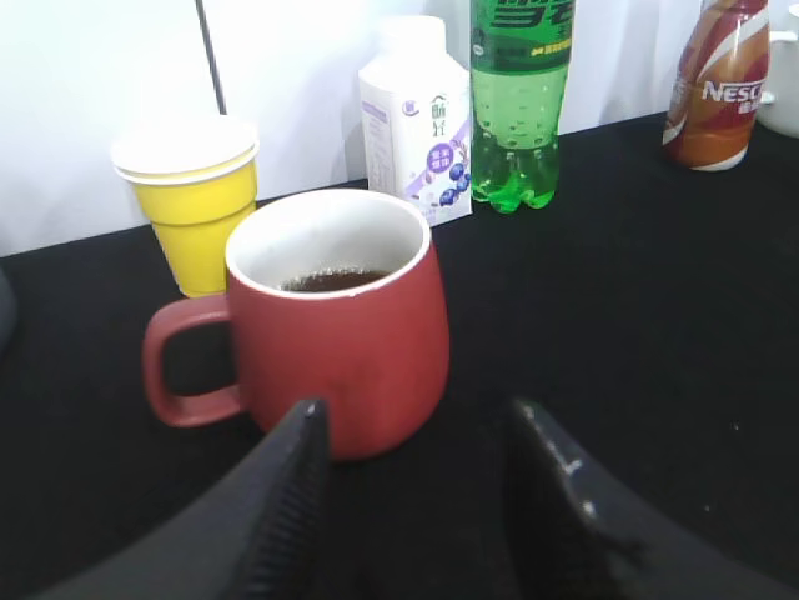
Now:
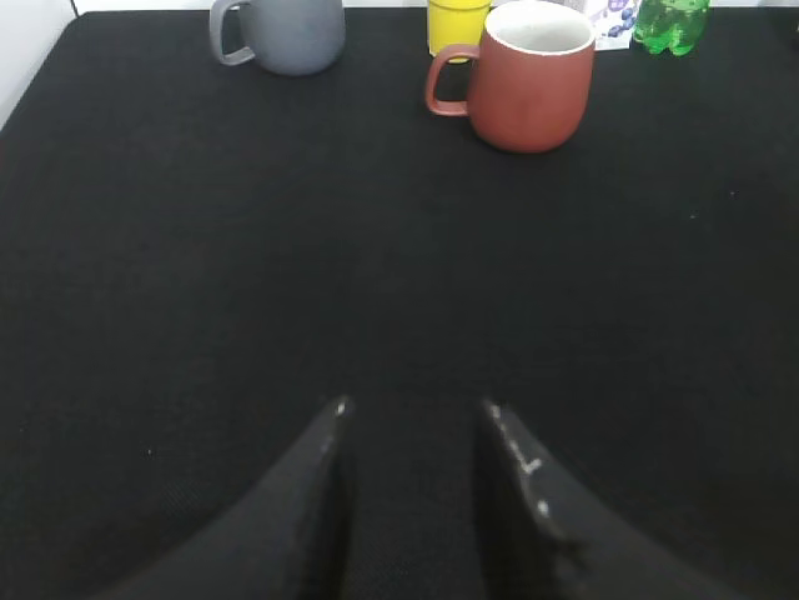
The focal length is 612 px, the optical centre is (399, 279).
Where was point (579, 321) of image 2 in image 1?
out of view
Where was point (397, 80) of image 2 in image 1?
[121, 359]
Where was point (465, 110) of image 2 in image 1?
[237, 404]
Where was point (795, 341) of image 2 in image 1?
out of view
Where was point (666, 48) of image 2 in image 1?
[520, 202]
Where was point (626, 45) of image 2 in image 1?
[467, 211]
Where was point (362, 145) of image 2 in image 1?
[37, 545]
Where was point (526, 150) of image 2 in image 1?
[374, 453]
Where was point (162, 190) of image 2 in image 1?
out of view
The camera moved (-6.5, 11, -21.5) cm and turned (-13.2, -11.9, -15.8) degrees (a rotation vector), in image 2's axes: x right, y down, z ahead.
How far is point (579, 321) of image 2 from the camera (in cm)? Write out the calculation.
Same point in image 1: out of view, so can't triangulate
Estimated depth: about 36.2 cm
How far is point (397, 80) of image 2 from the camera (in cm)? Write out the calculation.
Same point in image 1: (121, 359)
Lens distortion: small
Without the rotation = (121, 359) rotated by (13.2, 11.9, 15.8) degrees = (269, 161)
Disparity in x = 269 - 397 = -128 px
Pixels from centre = 269 - 399 = -130 px
Depth = (focal length * move right - pixels from centre * move ahead) / disparity = (612 * (-6.5) - (-130) * (-21.5)) / (-128) = (-3978 - 2795) / (-128) = -6773 / (-128) = 52.9 cm
